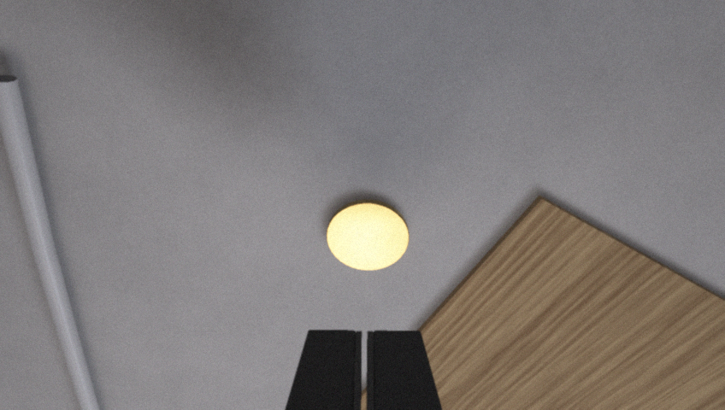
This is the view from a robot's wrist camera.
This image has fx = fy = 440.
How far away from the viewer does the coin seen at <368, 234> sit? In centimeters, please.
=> Roughly 11.3 centimeters from the viewpoint.
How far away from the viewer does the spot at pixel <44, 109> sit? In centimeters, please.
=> Roughly 10.1 centimeters from the viewpoint.
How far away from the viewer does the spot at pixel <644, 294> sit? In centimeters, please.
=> Roughly 12.0 centimeters from the viewpoint.
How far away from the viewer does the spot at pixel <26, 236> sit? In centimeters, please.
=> Roughly 12.1 centimeters from the viewpoint.
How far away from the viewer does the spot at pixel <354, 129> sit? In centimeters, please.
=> Roughly 10.1 centimeters from the viewpoint.
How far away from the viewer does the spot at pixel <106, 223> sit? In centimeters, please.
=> Roughly 11.7 centimeters from the viewpoint.
